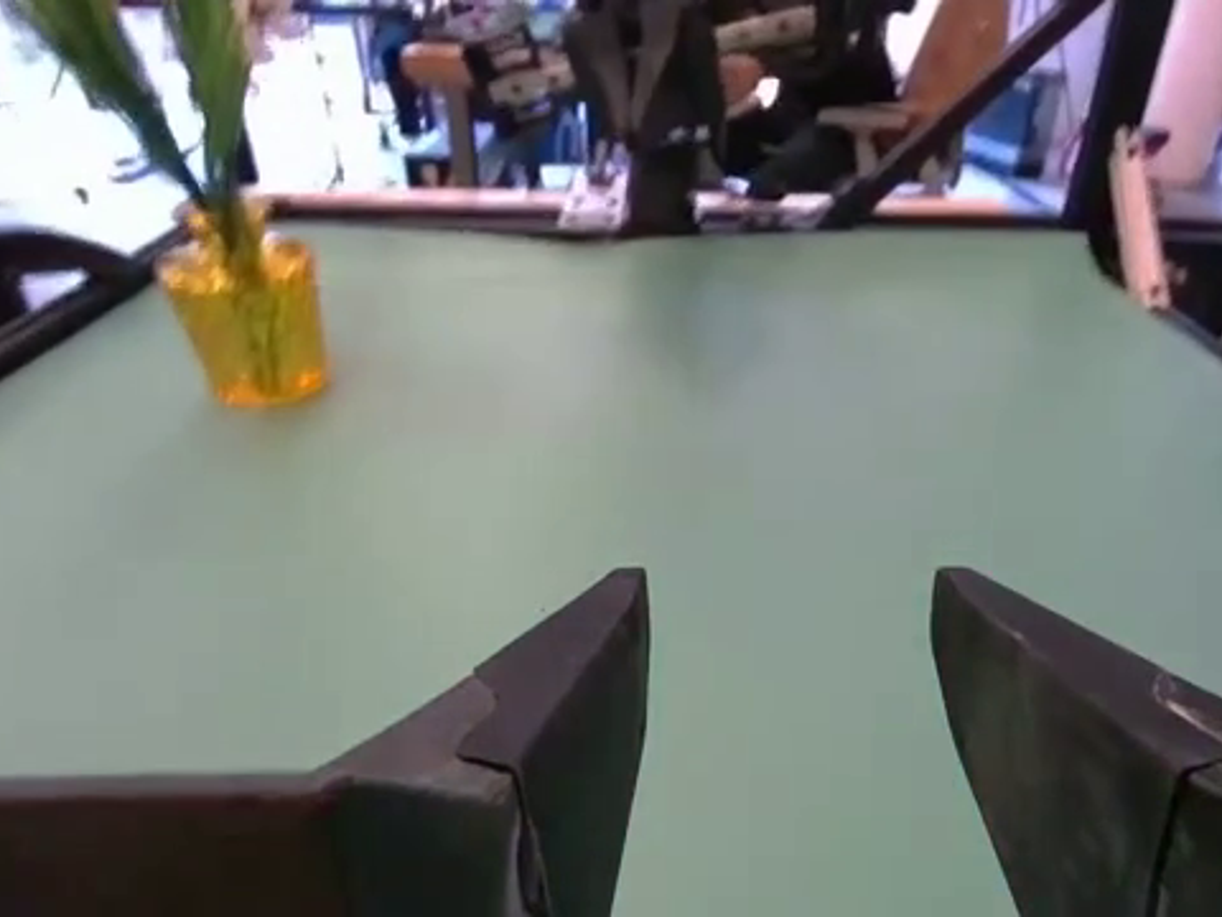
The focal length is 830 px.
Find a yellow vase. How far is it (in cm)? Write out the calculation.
Position in the image: (240, 289)
Edges: (231, 246), (260, 406)
Size in pixels = √((260 - 231)² + (406 - 246)²) = 163 px
Physical size ≈ 8.3 cm
Depth = focal length × physical size / size in pixels = 830 × 8.3 / 163 = 42.3 cm
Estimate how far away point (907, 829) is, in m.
0.240
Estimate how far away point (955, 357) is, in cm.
51.4
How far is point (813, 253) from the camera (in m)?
0.665
